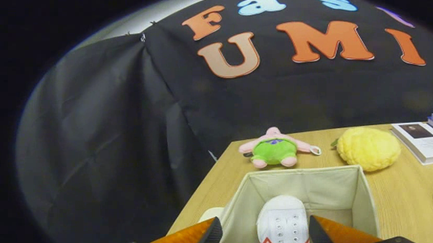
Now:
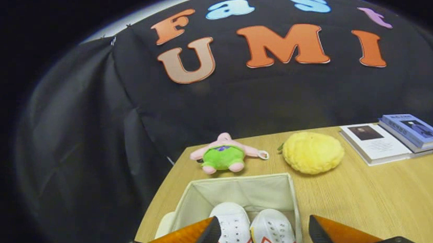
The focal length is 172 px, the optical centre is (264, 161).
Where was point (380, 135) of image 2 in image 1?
[430, 134]
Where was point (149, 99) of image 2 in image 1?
[191, 93]
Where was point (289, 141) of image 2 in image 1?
[345, 136]
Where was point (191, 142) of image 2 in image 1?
[234, 137]
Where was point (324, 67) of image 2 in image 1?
[369, 64]
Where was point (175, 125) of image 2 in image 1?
[218, 120]
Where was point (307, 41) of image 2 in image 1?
[348, 37]
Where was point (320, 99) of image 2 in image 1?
[368, 96]
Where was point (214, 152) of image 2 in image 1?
[266, 145]
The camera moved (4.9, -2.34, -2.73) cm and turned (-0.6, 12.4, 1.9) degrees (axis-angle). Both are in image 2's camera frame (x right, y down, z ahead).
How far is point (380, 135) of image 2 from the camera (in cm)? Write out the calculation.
Same point in image 1: (430, 134)
Lens distortion: too large to triangulate
Depth by eye ≈ 55.7 cm
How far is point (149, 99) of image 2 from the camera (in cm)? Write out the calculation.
Same point in image 1: (191, 93)
Lens distortion: too large to triangulate
Depth by eye ≈ 67.3 cm
